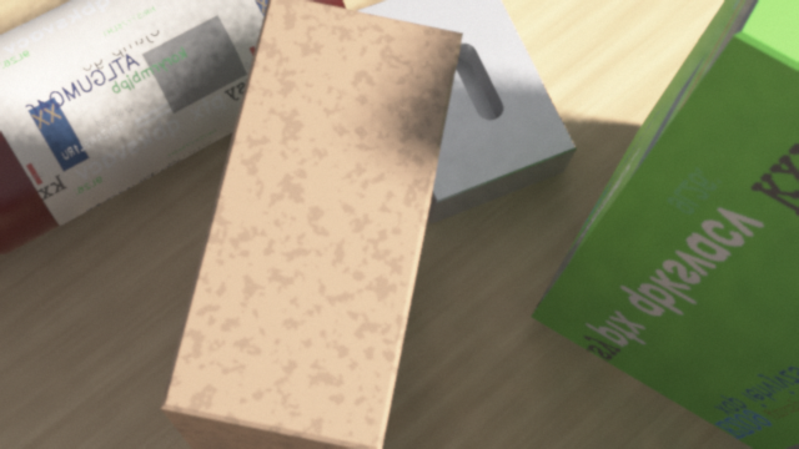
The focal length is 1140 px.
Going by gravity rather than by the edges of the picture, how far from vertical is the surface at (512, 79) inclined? 90 deg
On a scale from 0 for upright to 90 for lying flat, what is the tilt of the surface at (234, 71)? 39 deg
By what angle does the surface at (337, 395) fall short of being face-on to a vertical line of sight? 0 deg
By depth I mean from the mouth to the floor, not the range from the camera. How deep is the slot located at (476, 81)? 0.01 meters
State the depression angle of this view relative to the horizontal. 71 deg
